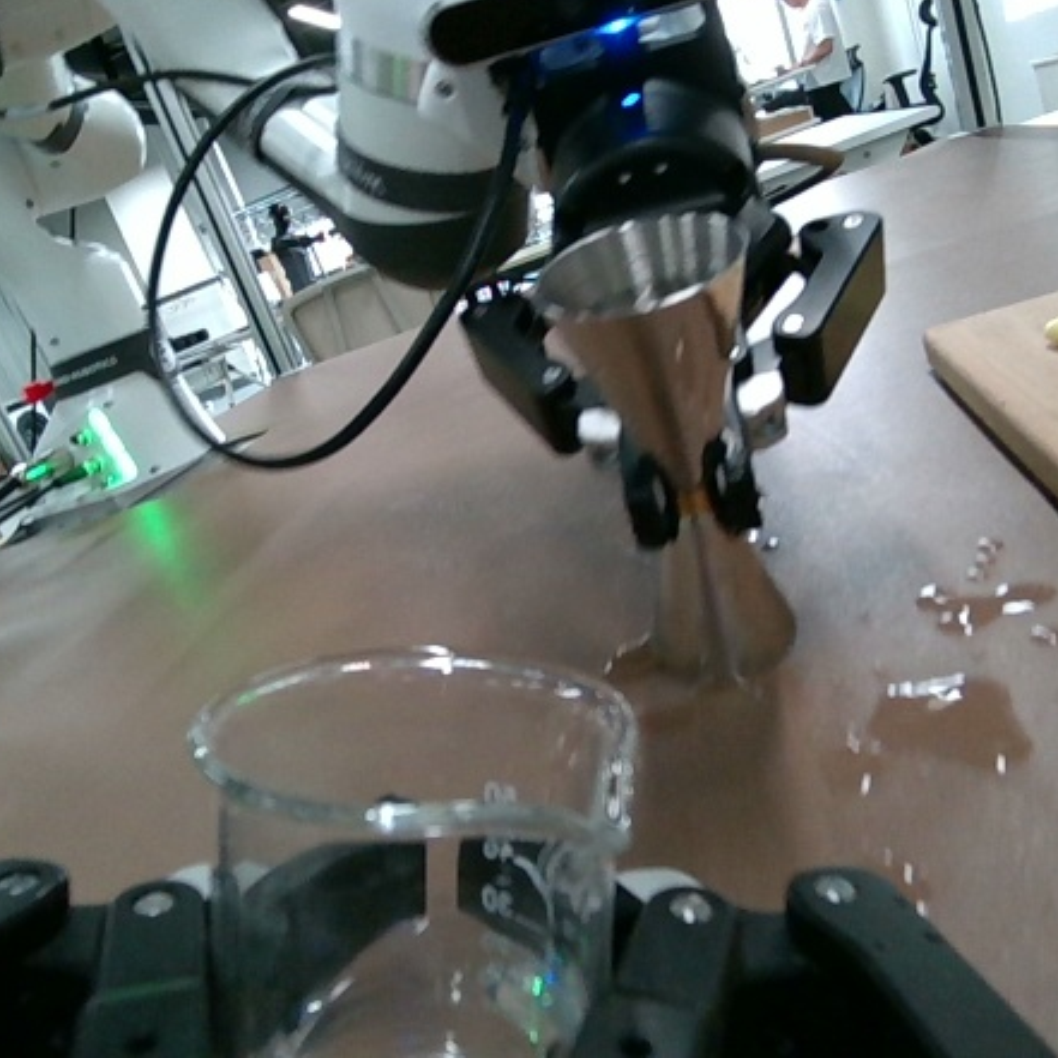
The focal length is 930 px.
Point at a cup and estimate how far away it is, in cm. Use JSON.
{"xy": [471, 960], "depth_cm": 10.6}
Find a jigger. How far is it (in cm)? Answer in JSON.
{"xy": [610, 284], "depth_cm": 21.4}
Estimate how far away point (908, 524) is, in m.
0.302
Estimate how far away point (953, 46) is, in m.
1.293
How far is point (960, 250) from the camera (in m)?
0.658
